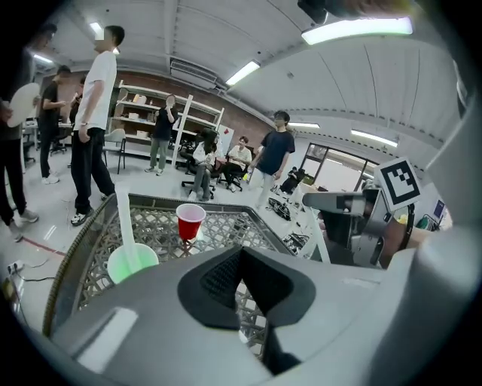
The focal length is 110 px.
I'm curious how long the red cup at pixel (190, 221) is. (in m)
0.099 m
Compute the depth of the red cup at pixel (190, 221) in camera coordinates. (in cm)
24.8 cm
